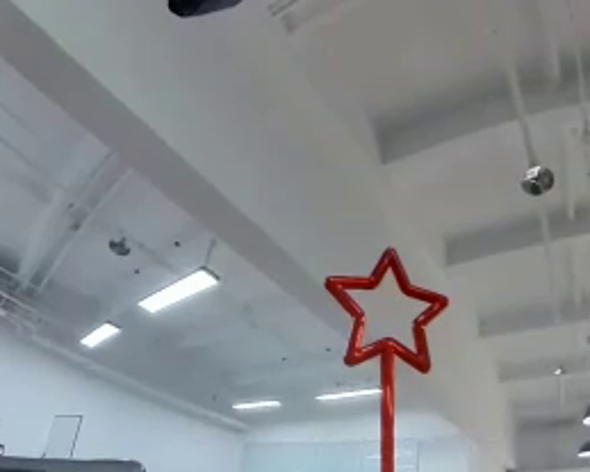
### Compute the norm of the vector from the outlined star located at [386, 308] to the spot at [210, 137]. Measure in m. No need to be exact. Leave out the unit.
1.4

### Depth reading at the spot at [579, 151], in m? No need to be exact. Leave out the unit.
2.3

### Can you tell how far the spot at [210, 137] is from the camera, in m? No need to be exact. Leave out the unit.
1.4

